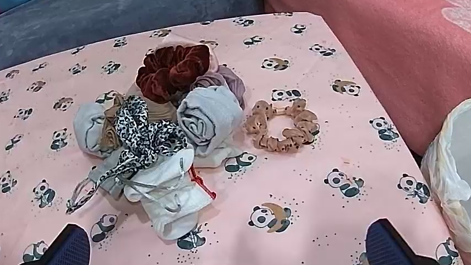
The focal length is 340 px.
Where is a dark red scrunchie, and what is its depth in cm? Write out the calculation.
Position in the image: (170, 70)
Edge pixels: (140, 88), (208, 49)
Apparent span = sqrt((208 - 140)^2 + (88 - 49)^2) = 78 px
True span ≈ 8.2 cm
Depth = focal length * true span / apparent span = 340 * 8.2 / 78 = 35.7 cm
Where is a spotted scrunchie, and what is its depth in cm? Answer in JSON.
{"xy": [145, 140], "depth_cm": 28.2}
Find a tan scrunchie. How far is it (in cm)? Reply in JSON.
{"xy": [304, 130], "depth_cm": 33.3}
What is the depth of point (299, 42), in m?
0.479
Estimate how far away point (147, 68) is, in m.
0.358
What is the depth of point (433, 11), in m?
0.428
